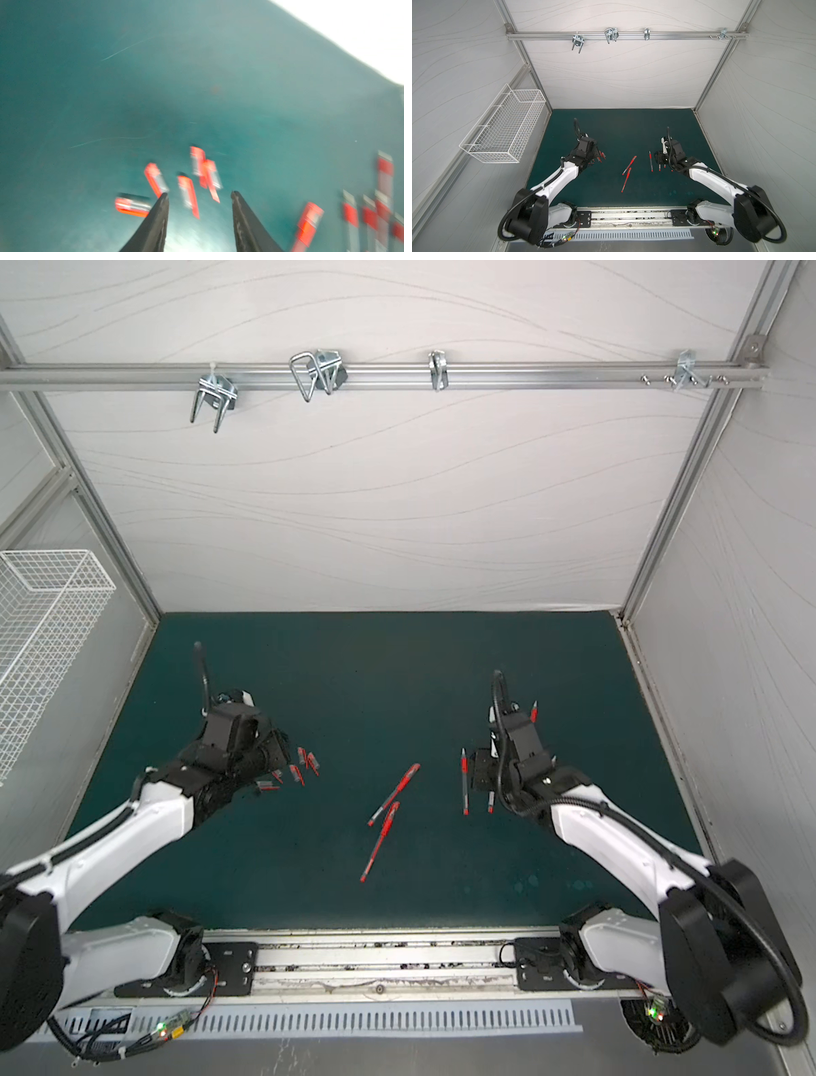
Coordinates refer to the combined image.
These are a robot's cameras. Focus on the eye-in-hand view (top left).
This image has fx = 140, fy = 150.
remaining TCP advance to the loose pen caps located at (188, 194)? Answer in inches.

2.5 in

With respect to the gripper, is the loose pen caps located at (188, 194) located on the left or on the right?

left

